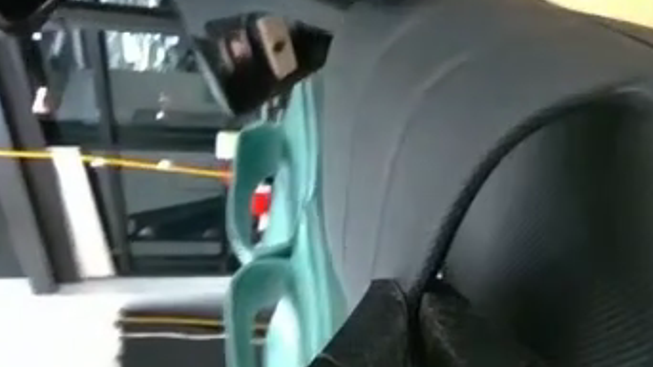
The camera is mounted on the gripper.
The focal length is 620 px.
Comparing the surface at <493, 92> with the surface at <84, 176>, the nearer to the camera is the surface at <493, 92>.
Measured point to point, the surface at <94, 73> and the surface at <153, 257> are 5.2 feet apart.
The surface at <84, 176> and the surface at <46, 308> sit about 3.1 feet from each other.
